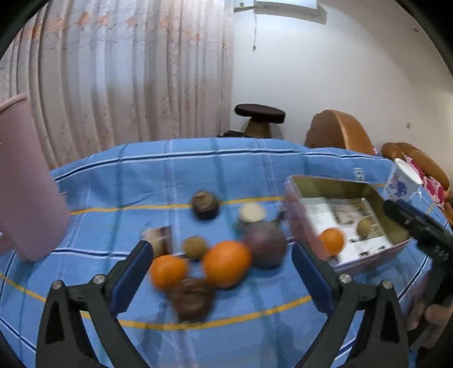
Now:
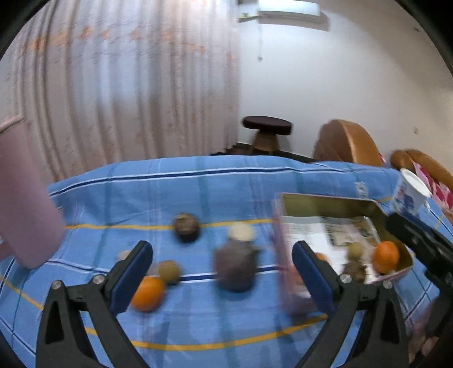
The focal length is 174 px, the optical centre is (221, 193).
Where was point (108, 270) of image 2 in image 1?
[126, 253]
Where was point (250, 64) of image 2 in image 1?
[244, 53]
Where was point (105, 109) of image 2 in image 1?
[101, 96]
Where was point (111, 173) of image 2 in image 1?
[121, 154]
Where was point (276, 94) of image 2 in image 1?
[270, 83]
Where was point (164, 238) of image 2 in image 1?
[181, 216]
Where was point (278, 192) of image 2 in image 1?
[289, 173]
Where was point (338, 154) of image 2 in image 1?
[331, 143]
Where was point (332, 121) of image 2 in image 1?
[326, 111]
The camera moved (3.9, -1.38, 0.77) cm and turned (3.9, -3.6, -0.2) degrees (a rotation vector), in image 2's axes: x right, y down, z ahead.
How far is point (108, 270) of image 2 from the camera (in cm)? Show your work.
In image 1: (126, 253)
Lens distortion: too large to triangulate
Depth by eye ~ 16.4 cm
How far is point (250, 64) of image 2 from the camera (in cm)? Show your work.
In image 1: (244, 53)
Lens distortion: too large to triangulate
Depth by eye ~ 186.1 cm
